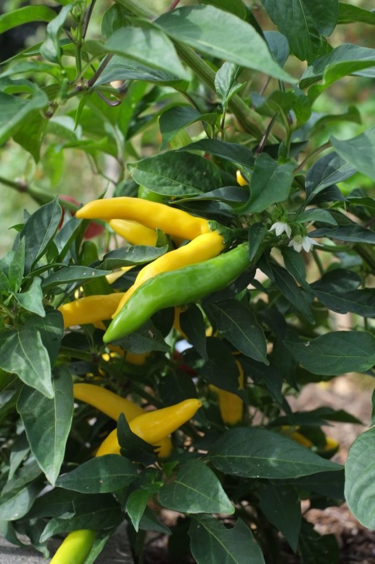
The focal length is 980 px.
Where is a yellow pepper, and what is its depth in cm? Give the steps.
Position in the image: (146, 215)
Opposite edges: (77, 210), (208, 227)
Apparent size = sqrt((208 - 77)**2 + (227 - 210)**2) = 132 px
Real size ~ 8.7 cm
Distance = focal length * real size / apparent size = 980 * 8.7 / 132 = 64.6 cm
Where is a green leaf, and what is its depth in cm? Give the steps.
Position in the image: (221, 37)
Opposite edges: (165, 14), (293, 79)
Apparent size = sqrt((293 - 165)**2 + (79 - 14)**2) = 144 px
Real size ~ 7.6 cm
Distance = focal length * real size / apparent size = 980 * 7.6 / 144 = 51.7 cm
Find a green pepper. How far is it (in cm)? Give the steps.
Position in the image: (177, 289)
Opposite edges: (103, 336), (248, 252)
Apparent size = sqrt((248 - 103)**2 + (336 - 252)**2) = 168 px
Real size ~ 10.2 cm
Distance = focal length * real size / apparent size = 980 * 10.2 / 168 = 59.5 cm
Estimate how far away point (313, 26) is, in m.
0.626
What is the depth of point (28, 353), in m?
0.587
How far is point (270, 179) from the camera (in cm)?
55.5
